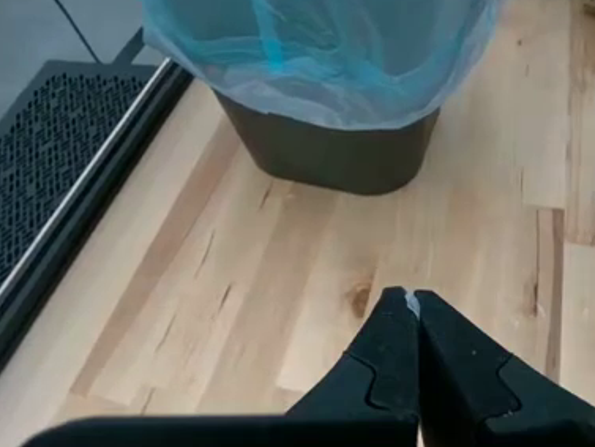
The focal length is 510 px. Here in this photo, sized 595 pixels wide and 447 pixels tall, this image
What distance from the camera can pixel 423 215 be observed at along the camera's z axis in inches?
15.50

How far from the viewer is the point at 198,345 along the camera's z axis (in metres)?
0.360

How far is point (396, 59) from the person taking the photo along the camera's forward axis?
27.0 centimetres

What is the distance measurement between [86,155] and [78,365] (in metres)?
0.493

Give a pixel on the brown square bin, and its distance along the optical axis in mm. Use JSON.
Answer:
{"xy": [324, 152], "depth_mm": 379}

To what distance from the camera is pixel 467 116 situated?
0.451 meters

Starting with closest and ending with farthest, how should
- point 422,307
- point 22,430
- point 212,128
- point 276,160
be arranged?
point 422,307 → point 22,430 → point 276,160 → point 212,128

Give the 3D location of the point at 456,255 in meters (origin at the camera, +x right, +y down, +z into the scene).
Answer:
(0.119, 0.023, 0.368)

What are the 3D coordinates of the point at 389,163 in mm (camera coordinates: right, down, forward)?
(69, -45, 377)

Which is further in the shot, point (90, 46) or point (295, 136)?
point (90, 46)

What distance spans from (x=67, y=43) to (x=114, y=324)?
2.112 metres

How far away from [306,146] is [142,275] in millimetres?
156

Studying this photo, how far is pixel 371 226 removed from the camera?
1.296 feet

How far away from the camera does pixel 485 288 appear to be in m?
0.348

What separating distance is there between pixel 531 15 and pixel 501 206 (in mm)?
274

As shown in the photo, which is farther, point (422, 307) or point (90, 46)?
point (90, 46)

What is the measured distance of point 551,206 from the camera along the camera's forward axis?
1.246 ft

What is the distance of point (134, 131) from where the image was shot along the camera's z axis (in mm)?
480
